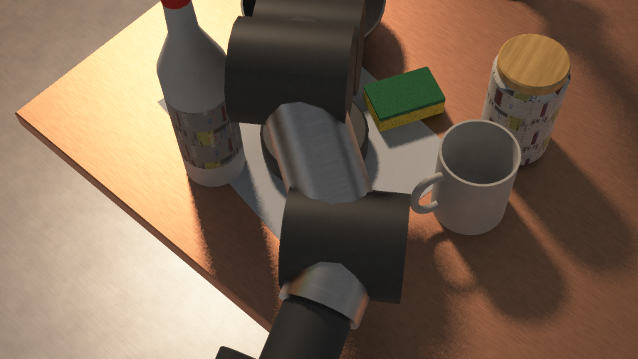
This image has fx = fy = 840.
Query: Note to self: check how much farther point (410,79) is from the camera than point (384,328).
Result: 0.148 metres
Query: What is the distance between the camera and the sponge at (404,98)?
Result: 1.056 metres
Query: Hey, which is nearer the camera, the mug at (473,162) or point (101,32)?
Result: the mug at (473,162)
Query: Work out how far the mug at (473,162) is from the sponge at (404,98).
Result: 0.123 metres
Query: How far does the camera sit from the jar at (527,90)?
Result: 0.911 metres
